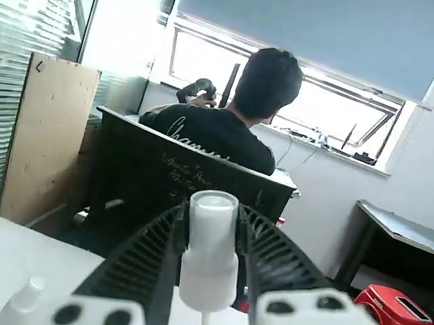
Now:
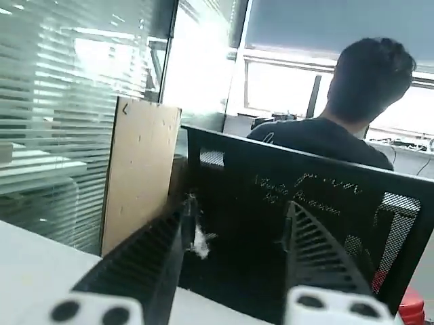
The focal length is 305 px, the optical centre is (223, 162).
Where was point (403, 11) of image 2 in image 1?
[320, 17]
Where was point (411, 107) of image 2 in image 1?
[312, 103]
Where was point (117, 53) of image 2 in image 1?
out of view
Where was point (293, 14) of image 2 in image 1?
out of view
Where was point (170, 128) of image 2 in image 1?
[87, 89]
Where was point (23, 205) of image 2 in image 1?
out of view
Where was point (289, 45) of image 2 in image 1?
[219, 23]
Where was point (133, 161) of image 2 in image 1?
[43, 119]
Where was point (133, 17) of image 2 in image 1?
out of view
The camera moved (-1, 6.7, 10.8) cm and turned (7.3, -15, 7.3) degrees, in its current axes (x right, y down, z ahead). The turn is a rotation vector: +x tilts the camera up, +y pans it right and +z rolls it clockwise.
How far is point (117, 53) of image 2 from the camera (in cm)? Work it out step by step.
In image 1: out of view, so can't triangulate
Estimated depth ≈ 103.4 cm
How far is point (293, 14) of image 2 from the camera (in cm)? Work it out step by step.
In image 1: out of view, so can't triangulate
Estimated depth ≈ 174.0 cm
